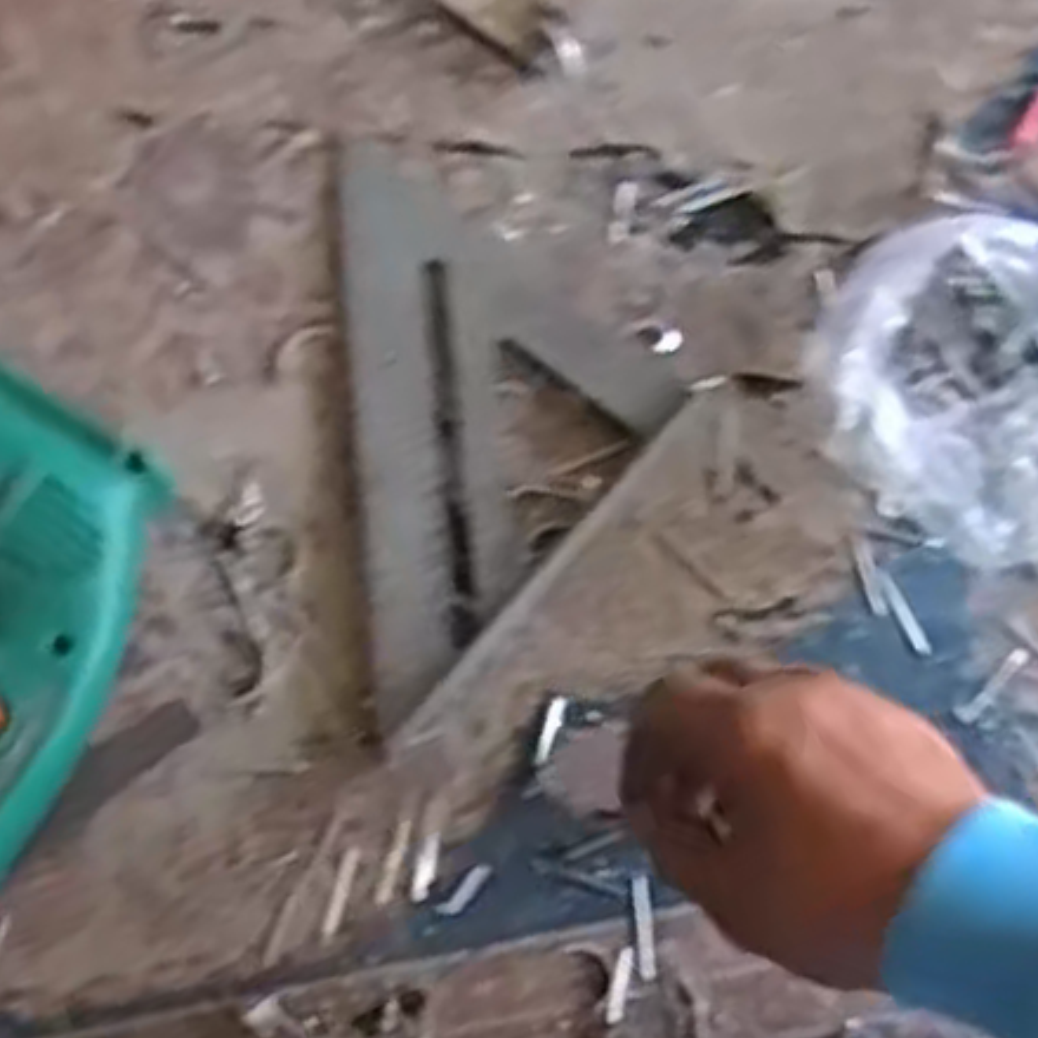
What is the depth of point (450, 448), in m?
0.632
